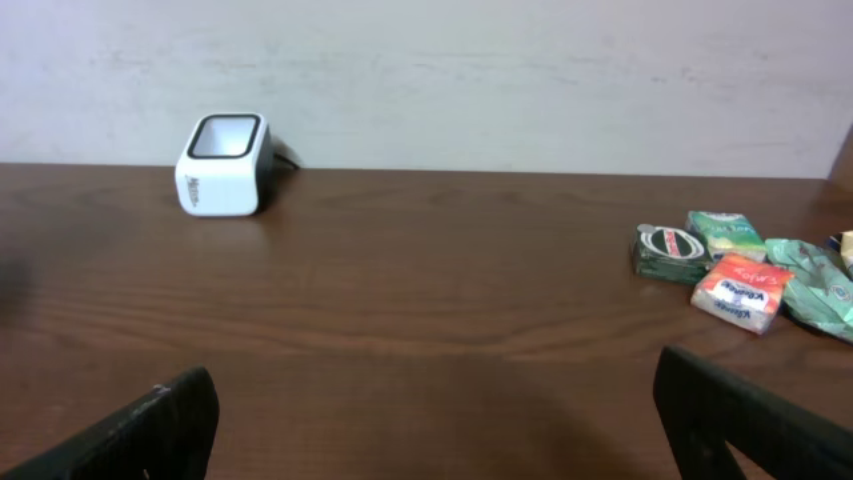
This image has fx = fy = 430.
- the scanner depth along approach from the fingertips (cm): 38.3
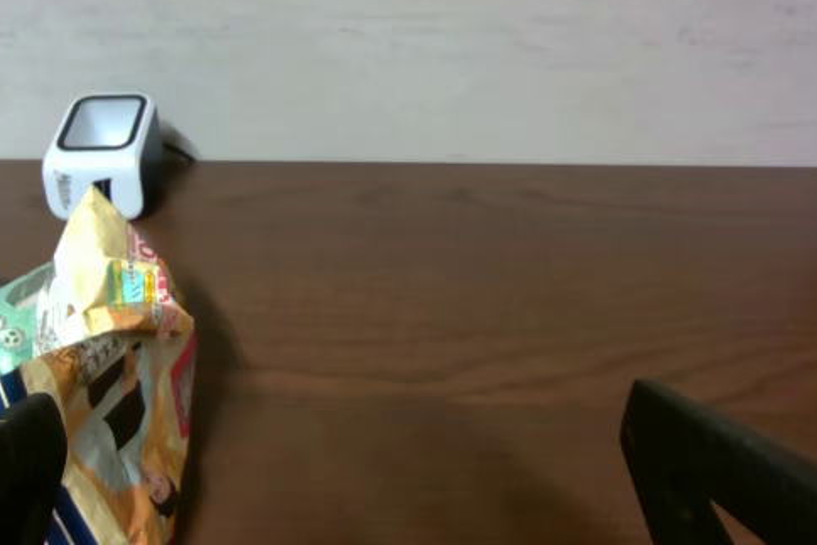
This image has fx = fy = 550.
- the snack bag located at <110, 393> depth along approach from the fingertips (cm): 10.5
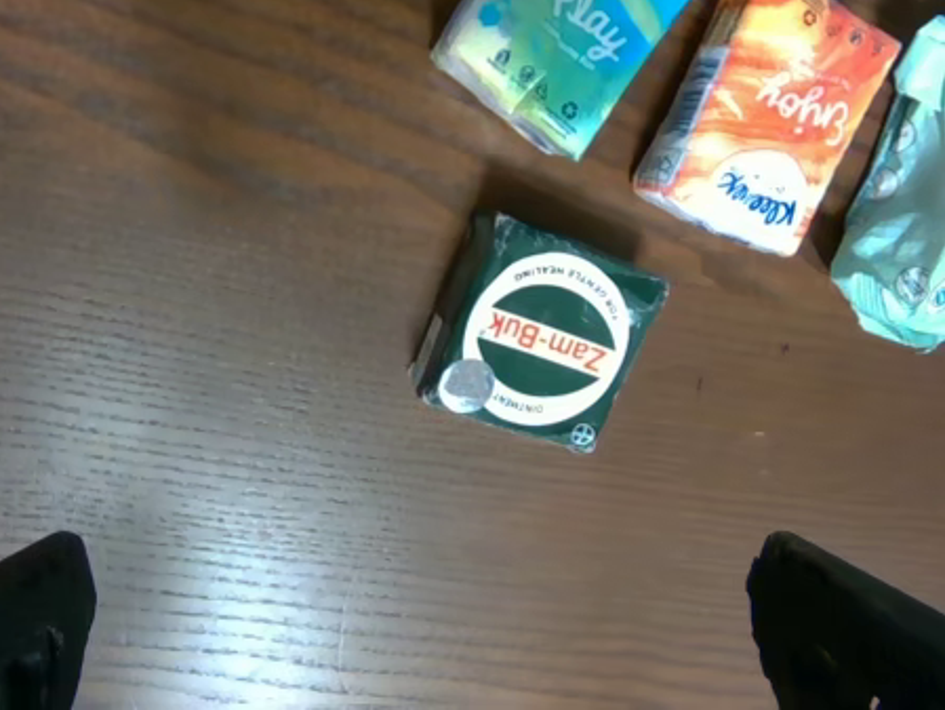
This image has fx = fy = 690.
- the wipes pack located at <941, 171> depth along approach from the fingertips (cm): 16.3
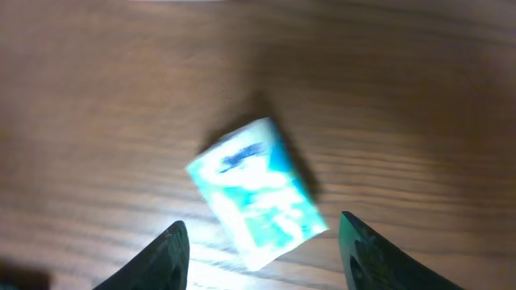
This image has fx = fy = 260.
- the box located at <258, 193> depth along approach from the fingertips (cm): 4.2
